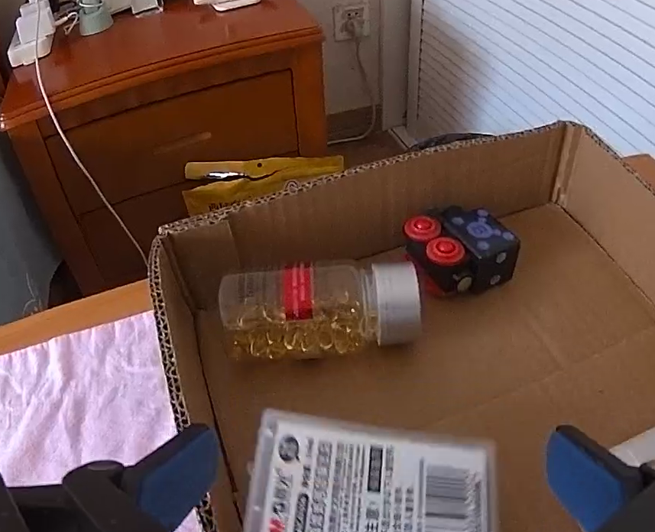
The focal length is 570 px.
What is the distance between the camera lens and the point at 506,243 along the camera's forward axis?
0.291m

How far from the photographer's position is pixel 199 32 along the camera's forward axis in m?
0.777

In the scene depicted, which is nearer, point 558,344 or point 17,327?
point 558,344

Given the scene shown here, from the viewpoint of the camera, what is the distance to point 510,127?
98.5 cm

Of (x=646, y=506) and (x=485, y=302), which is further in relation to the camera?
(x=485, y=302)

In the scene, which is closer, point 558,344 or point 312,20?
point 558,344

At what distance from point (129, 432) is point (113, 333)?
0.220ft

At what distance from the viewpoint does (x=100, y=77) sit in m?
0.708

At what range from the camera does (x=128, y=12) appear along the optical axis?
0.878m

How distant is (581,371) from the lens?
260mm

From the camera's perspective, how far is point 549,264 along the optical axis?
0.315 metres

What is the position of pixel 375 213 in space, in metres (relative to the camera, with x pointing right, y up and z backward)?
(0.026, 0.029, -0.311)

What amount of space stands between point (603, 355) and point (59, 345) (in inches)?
11.97

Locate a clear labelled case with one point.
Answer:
[374, 498]

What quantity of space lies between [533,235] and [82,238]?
73.7 centimetres

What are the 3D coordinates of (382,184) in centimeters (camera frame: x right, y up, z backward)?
(2.9, 4.3, -30.2)

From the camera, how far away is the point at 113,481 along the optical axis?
0.316 ft

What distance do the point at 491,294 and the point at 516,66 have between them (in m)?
0.737
